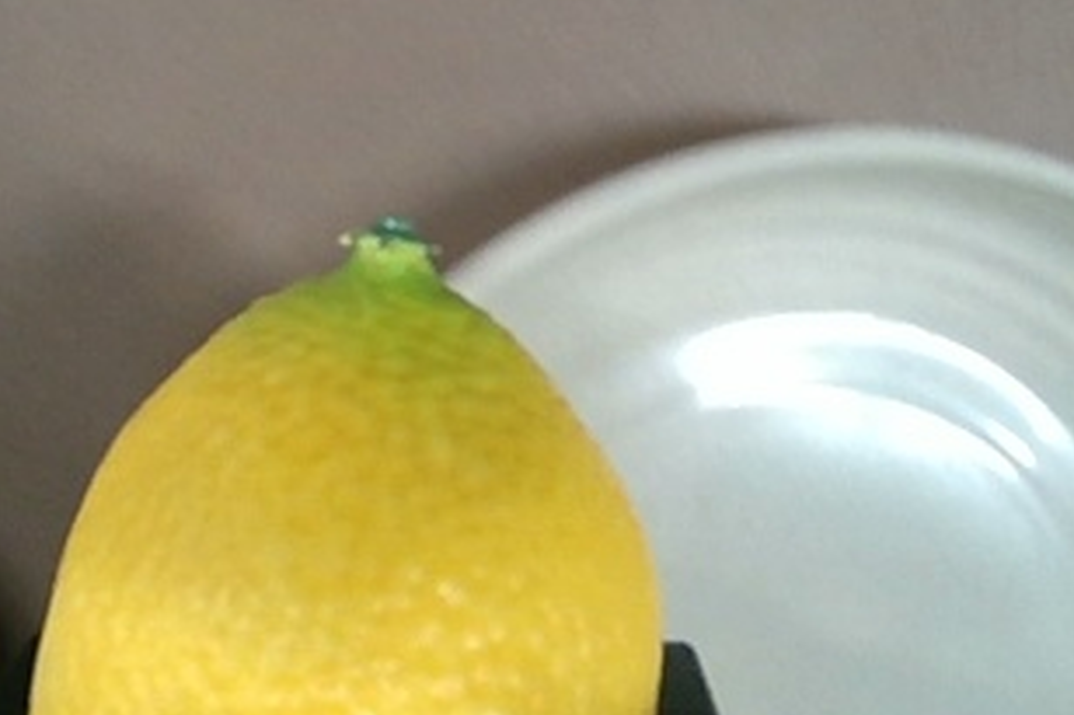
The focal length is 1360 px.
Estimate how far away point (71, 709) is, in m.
0.12
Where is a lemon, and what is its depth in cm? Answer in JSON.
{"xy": [343, 702], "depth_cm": 10.9}
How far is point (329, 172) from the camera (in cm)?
21.0
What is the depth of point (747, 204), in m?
0.20
